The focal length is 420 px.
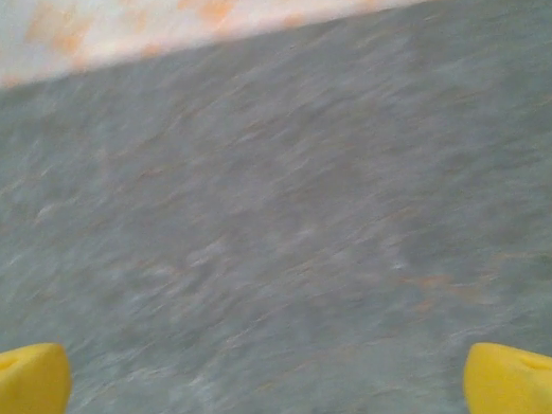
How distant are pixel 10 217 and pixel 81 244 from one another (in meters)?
0.070

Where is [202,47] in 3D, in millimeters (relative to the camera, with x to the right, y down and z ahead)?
(-69, -151, 389)

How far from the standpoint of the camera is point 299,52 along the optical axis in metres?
0.372

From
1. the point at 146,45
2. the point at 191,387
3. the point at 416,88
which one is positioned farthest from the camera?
the point at 146,45

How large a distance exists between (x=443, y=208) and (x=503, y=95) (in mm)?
115

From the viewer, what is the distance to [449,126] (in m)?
0.315

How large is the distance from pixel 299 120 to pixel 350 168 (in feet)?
0.201

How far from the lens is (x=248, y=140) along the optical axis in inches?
12.95

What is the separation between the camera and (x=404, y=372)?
23.6 cm

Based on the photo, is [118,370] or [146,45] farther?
[146,45]

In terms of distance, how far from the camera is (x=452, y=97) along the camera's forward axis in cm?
32.8

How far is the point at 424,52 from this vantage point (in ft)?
1.167

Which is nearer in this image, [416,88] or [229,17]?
[416,88]

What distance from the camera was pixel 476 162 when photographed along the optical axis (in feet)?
0.976

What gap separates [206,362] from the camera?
24.9 cm

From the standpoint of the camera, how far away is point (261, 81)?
359 millimetres

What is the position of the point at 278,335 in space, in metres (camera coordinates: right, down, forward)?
(0.001, 0.078, 0.253)

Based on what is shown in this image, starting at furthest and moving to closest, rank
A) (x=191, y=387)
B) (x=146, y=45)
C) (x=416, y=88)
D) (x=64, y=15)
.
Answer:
(x=146, y=45), (x=64, y=15), (x=416, y=88), (x=191, y=387)

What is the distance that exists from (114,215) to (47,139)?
0.366 feet

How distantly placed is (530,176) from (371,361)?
0.558 feet

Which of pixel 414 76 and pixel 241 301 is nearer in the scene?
pixel 241 301

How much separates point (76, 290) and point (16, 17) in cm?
25.1

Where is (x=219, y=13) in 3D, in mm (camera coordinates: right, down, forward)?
(-52, -180, 383)
